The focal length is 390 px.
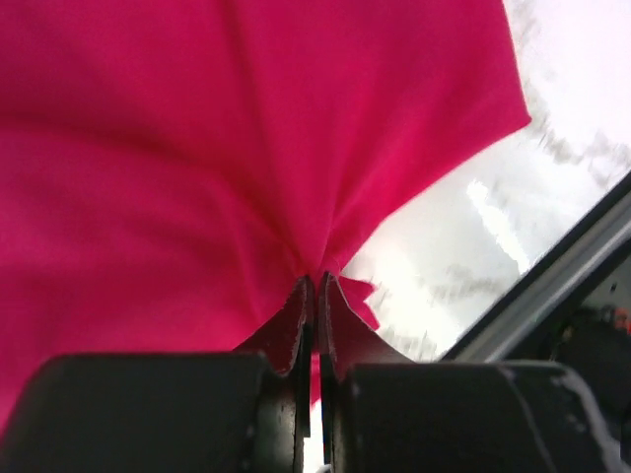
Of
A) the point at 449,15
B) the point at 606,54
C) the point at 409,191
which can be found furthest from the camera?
the point at 606,54

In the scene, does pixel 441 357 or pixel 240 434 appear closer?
pixel 240 434

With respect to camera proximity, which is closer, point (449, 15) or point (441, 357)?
point (449, 15)

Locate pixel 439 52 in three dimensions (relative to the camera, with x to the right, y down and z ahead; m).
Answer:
(0.051, -0.080, 0.164)

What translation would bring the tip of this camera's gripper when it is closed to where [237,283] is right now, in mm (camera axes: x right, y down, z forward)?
(-36, 2, 25)

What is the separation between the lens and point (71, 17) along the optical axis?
0.417ft

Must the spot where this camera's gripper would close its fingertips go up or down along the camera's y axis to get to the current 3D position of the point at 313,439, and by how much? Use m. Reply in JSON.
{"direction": "down", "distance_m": 0.028}

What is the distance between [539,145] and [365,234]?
0.412 feet

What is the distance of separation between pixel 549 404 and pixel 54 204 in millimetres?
163

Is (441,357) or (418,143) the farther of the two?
(441,357)

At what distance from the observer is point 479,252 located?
0.771 ft

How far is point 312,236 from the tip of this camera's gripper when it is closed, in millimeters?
24

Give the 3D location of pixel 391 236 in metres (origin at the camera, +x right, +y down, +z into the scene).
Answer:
(0.038, -0.001, 0.209)

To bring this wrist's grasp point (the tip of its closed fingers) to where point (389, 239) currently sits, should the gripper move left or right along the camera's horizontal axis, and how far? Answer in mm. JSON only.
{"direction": "right", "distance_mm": 39}

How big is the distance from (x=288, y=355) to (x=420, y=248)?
15.5 cm

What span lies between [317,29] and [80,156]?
10.1 cm

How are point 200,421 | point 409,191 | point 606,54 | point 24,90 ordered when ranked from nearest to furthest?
point 200,421, point 24,90, point 409,191, point 606,54

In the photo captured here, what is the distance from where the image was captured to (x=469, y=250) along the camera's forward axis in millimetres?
231

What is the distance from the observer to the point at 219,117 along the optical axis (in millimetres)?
151

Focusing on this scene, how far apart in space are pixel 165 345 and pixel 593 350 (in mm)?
265

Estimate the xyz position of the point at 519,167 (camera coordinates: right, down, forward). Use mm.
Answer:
(115, -41, 223)

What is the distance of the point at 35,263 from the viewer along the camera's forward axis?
5.68 inches

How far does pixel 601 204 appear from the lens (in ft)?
0.855

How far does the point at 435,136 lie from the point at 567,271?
0.171 m

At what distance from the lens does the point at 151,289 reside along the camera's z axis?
0.541 feet

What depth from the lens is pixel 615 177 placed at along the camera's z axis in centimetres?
25.6

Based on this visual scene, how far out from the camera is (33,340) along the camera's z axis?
15.4 cm
